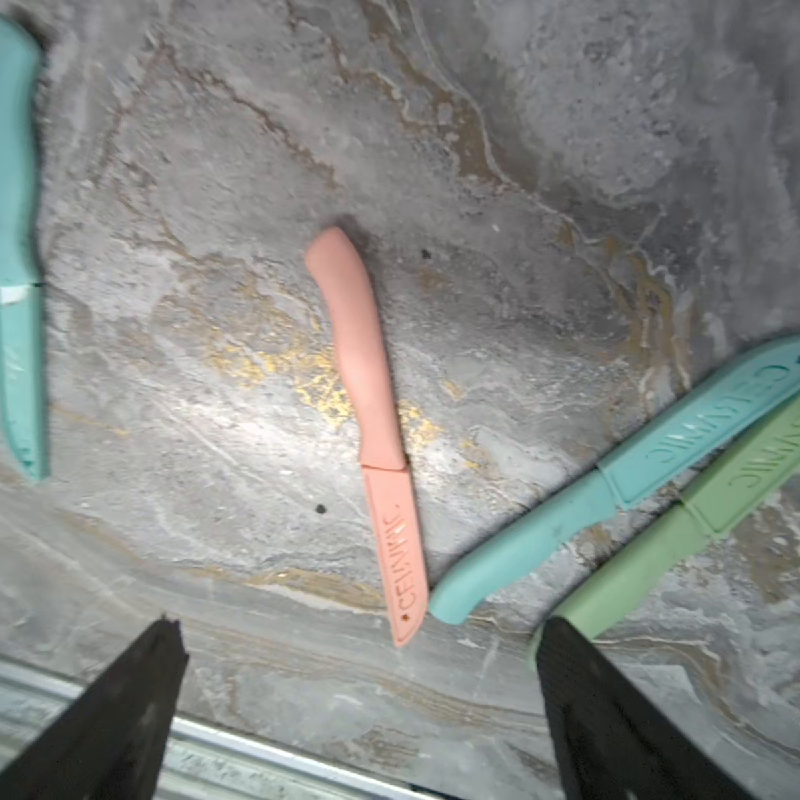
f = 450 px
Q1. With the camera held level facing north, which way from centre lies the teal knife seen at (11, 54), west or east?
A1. west

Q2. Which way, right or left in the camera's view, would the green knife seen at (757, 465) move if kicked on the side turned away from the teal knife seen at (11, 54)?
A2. left

